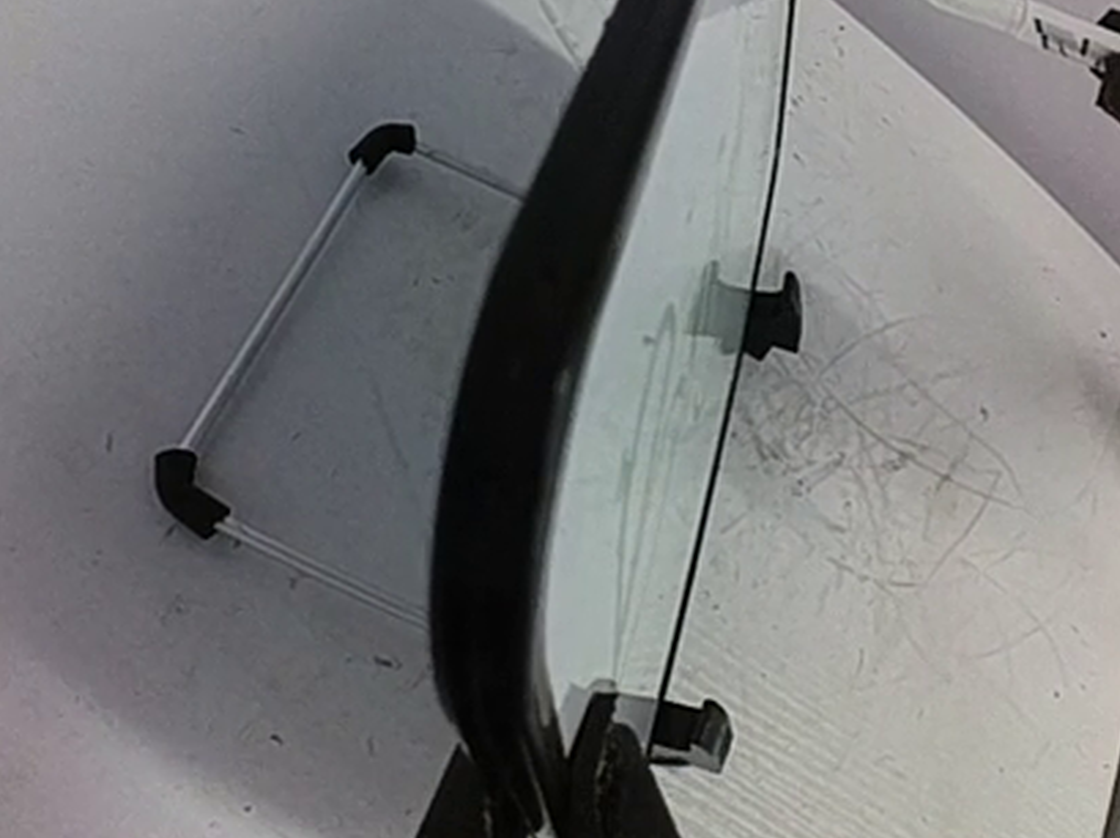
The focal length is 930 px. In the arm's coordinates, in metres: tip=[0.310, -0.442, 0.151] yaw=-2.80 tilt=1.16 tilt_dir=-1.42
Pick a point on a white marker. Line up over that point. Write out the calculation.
White marker: at (1050, 28)
Where the gripper would land: (315, 833)
Offset right in the image: about 0.108 m
Offset up in the image: about 0.148 m
Image right, in the arm's axes = (cos(yaw), sin(yaw)) = (cos(-2.80), sin(-2.80)) = (-0.942, -0.335)
Image up, in the arm's axes = (-sin(yaw), cos(yaw)) = (0.335, -0.942)
Move = offset right * image right + offset up * image up = 0.108 * (-0.942, -0.335) + 0.148 * (0.335, -0.942) = (-0.052, -0.176) m
Goal = tip + move = (0.310, -0.442) + (-0.052, -0.176) = (0.258, -0.618) m
Length of the move = sqrt((-0.052)^2 + (-0.176)^2) = 0.184 m
Already lined up (within 0.02 m)? 0.184 >= 0.02, so no
